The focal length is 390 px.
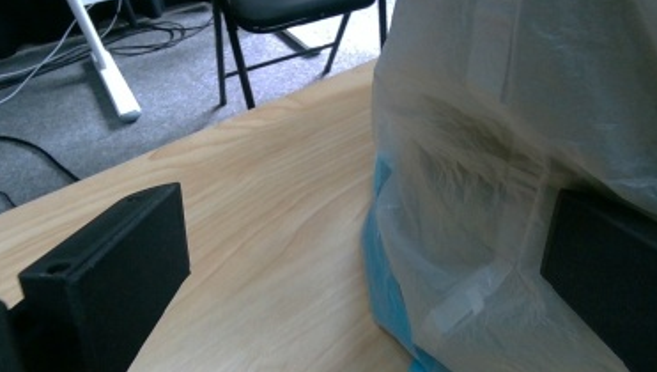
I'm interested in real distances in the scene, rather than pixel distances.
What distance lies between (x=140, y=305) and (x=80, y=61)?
6.088 ft

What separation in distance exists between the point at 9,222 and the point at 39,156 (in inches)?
46.04

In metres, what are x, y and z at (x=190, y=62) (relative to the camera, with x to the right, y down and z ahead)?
(-0.555, -0.495, 1.545)

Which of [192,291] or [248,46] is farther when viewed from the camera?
[248,46]

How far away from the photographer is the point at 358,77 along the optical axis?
1.167ft

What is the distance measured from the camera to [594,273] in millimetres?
79

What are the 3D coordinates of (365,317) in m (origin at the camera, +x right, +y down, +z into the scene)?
(0.020, 0.069, 0.201)

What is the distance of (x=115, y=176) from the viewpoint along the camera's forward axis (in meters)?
0.275

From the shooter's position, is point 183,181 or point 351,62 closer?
point 183,181

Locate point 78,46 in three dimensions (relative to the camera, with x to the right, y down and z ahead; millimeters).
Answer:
(-1045, -582, 1603)

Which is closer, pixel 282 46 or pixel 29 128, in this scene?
pixel 29 128

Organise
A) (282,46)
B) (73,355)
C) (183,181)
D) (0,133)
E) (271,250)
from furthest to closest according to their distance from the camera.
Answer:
(282,46)
(0,133)
(183,181)
(271,250)
(73,355)

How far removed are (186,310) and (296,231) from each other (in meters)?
0.076

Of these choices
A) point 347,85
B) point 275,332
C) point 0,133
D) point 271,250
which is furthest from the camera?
point 0,133

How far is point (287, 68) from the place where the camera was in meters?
1.487

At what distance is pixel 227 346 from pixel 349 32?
1663mm

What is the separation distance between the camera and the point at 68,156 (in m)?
1.186

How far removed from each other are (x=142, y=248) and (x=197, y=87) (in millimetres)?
1469

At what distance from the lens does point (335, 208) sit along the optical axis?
25.2cm

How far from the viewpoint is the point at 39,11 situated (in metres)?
1.546

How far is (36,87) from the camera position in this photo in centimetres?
144.6

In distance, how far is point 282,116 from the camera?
0.319m

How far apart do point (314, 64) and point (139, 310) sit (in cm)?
150.6
